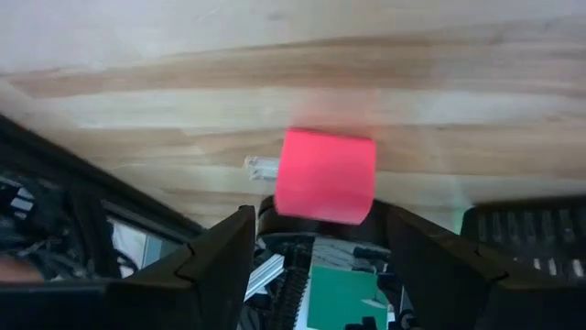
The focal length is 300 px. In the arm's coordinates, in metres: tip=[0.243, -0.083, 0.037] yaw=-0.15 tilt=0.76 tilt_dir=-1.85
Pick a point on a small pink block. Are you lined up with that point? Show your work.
Small pink block: at (325, 174)
Where the gripper would land if lowered straight down: (331, 117)
Offset right in the picture ~ 0.000 m
Offset up in the picture ~ -0.007 m
Picture right, in the arm's axes = (cos(yaw), sin(yaw)) = (cos(-0.15), sin(-0.15)) = (0.989, -0.149)
Picture up, in the arm's axes = (-sin(yaw), cos(yaw)) = (0.149, 0.989)
Move = offset right * picture right + offset up * picture up = 0.000 * (0.989, -0.149) + (-0.007) * (0.149, 0.989) = (-0.001, -0.007) m
Goal = tip + move = (0.243, -0.083) + (-0.001, -0.007) = (0.242, -0.090) m
Length of the move = sqrt((-0.001)**2 + (-0.007)**2) = 0.007 m
Lined up (within 0.02 m)? 0.007 < 0.02, so yes
